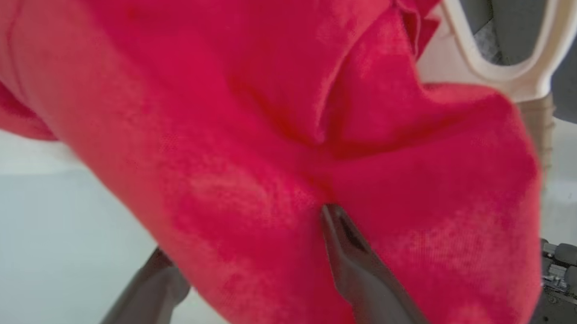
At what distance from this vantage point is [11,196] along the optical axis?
0.123 metres

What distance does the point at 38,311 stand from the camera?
0.136 metres

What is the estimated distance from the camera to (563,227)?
0.509 m

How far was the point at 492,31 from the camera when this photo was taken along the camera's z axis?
30.2 cm

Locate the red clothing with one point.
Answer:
(232, 109)

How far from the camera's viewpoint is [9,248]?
12.5 cm

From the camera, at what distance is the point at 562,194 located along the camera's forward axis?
481mm
